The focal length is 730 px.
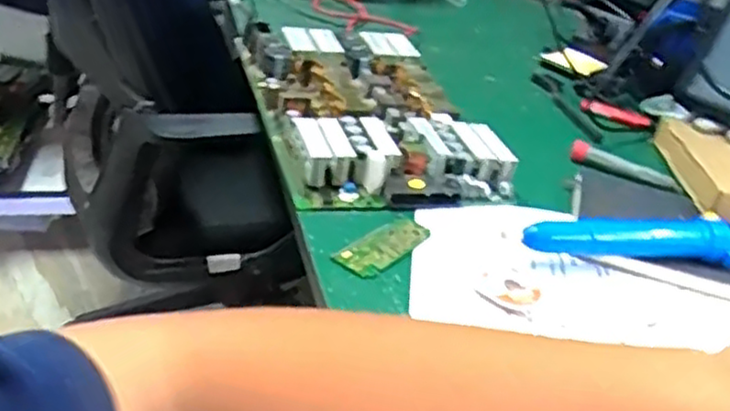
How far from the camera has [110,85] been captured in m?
1.32

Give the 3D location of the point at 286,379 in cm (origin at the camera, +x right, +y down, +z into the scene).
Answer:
(-2.9, 6.4, 26.8)

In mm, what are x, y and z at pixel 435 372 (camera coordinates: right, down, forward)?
(28, 66, 288)

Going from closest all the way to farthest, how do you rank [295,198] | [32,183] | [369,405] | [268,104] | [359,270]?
[369,405], [359,270], [295,198], [268,104], [32,183]

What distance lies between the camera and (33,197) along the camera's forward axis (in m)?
1.62

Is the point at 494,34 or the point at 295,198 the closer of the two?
the point at 295,198

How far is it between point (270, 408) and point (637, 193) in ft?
1.70

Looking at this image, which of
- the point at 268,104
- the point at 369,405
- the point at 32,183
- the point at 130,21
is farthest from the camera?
the point at 32,183

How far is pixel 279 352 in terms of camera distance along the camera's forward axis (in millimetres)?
273

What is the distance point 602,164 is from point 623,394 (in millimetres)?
449

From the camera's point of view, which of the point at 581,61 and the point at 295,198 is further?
the point at 581,61

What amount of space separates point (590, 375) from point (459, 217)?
0.983 ft

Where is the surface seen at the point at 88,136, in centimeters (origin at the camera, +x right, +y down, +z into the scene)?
(-47.1, -11.8, 124.3)

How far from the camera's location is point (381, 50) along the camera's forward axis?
843mm

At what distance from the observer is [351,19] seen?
101.8 cm

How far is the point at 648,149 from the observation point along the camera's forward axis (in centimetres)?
81.5

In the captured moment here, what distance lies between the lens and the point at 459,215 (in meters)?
0.61

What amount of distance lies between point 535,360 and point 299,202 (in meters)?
0.32

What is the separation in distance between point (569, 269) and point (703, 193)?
16.8cm

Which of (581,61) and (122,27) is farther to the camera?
(122,27)

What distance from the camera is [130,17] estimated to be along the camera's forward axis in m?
1.22

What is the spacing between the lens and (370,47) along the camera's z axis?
2.767 feet

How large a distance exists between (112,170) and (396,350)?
31.14 inches
